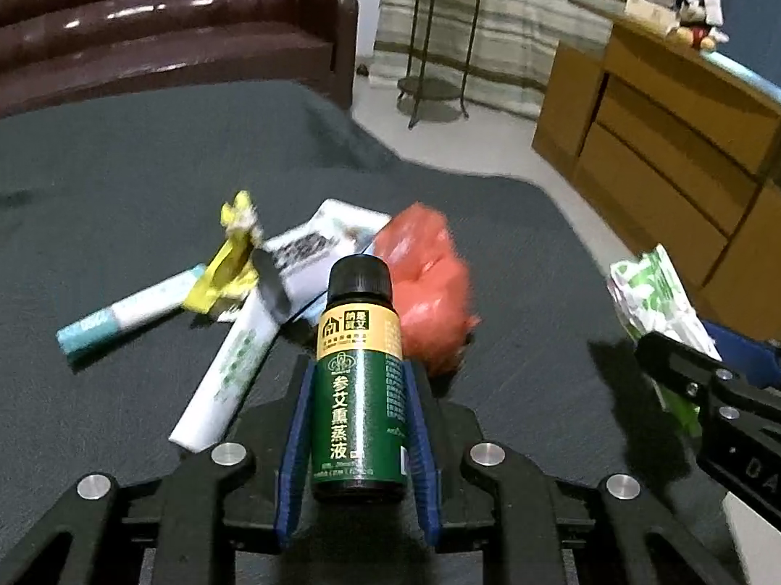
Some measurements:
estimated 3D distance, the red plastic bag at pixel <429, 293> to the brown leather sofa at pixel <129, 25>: 75 inches
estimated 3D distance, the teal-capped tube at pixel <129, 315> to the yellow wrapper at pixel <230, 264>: 2 inches
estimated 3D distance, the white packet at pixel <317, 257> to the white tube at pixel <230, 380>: 3 inches
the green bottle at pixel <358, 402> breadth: 1 inch
